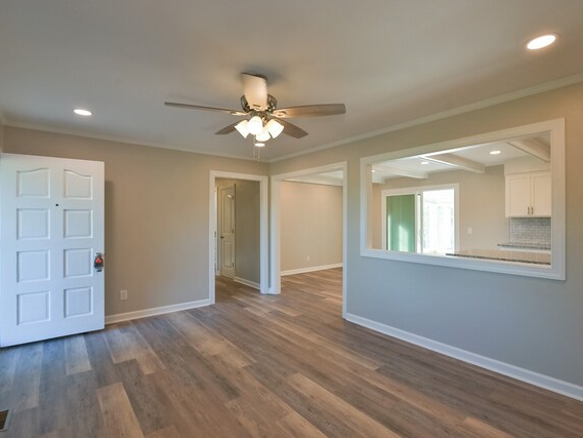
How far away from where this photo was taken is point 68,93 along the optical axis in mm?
2810

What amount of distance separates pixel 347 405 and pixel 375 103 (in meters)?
2.62

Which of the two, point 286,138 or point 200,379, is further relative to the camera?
point 286,138

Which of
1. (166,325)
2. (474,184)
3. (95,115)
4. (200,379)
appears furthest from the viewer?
(474,184)

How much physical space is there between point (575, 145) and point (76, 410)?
4.30 m

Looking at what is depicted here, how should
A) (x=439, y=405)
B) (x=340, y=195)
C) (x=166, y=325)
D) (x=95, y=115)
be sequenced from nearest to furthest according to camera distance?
(x=439, y=405) < (x=95, y=115) < (x=166, y=325) < (x=340, y=195)

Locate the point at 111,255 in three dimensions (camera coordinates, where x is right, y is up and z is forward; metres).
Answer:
(-2.44, -0.50, 4.24)

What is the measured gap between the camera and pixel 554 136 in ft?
7.94

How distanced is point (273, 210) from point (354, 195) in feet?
6.43

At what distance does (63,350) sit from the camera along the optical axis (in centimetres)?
337

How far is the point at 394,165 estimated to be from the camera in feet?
19.4

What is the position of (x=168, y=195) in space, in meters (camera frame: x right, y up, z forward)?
(-1.85, 0.36, 4.70)

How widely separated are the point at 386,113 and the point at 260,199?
10.4ft

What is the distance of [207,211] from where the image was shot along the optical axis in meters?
5.04

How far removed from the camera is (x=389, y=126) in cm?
358

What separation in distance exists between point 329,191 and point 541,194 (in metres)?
4.67

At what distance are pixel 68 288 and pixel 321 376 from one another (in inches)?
123

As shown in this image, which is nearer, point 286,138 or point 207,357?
point 207,357

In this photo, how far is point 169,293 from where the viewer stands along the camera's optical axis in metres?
4.70

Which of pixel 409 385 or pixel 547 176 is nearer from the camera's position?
pixel 409 385

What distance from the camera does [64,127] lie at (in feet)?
12.6

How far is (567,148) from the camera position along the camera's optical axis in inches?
93.4

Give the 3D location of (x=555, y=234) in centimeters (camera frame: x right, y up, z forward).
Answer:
(216, -13, 243)
